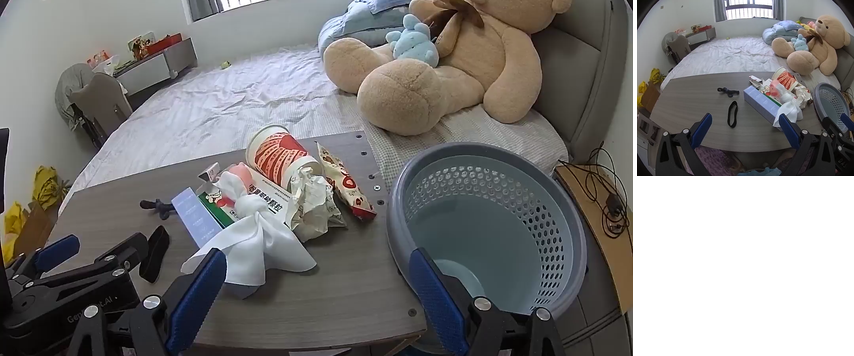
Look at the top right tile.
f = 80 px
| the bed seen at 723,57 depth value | 71.2 cm |
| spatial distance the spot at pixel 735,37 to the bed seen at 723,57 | 87.4 cm |
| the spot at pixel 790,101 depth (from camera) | 19.0 cm |
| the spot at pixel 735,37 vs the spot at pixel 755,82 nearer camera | the spot at pixel 755,82 |
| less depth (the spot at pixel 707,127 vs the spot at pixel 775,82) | the spot at pixel 707,127 |
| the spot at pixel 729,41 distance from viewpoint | 112.7 cm |
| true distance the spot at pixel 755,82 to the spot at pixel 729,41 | 117.3 cm |
